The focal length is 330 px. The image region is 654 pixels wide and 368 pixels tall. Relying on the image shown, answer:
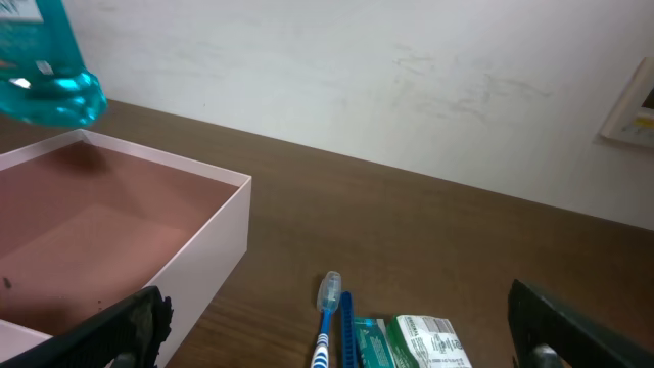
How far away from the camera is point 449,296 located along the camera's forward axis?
0.357 metres

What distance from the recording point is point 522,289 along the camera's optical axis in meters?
0.088

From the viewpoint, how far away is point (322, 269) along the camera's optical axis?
0.361m

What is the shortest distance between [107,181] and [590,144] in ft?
2.307

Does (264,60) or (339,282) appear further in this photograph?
(264,60)

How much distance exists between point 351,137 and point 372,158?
5.8 centimetres

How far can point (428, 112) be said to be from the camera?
22.46 inches

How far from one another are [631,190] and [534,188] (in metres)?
0.149

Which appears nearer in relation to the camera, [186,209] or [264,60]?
[186,209]

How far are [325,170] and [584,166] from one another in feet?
1.446

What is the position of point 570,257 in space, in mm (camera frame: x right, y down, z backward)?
(351, 105, -467)

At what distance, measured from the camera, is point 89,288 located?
28.5 centimetres

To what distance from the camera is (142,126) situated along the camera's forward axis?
0.598 m

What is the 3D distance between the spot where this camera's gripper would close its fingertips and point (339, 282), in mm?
230

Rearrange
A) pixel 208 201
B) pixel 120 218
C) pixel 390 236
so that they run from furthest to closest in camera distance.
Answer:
1. pixel 390 236
2. pixel 120 218
3. pixel 208 201

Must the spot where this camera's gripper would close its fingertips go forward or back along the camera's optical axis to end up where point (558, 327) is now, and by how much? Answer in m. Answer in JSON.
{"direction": "back", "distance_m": 0.022}

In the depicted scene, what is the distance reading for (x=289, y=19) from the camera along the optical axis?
21.60 inches

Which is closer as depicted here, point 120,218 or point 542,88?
point 120,218

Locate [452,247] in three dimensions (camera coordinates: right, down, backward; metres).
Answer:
(0.170, 0.086, -0.438)

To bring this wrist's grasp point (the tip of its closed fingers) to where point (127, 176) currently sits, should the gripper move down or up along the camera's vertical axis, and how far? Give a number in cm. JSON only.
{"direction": "up", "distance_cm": 4.2}

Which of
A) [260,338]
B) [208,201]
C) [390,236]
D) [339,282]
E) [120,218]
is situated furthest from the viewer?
[390,236]

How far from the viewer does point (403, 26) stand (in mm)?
519

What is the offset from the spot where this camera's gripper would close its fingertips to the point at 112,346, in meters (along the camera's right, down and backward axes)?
(-0.046, 0.001, 0.022)

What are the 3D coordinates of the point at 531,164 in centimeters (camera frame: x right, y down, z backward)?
(36.3, -3.3, -57.5)

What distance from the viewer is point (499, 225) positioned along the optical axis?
0.511m

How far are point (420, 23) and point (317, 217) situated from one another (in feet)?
1.118

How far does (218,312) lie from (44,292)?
5.64 inches
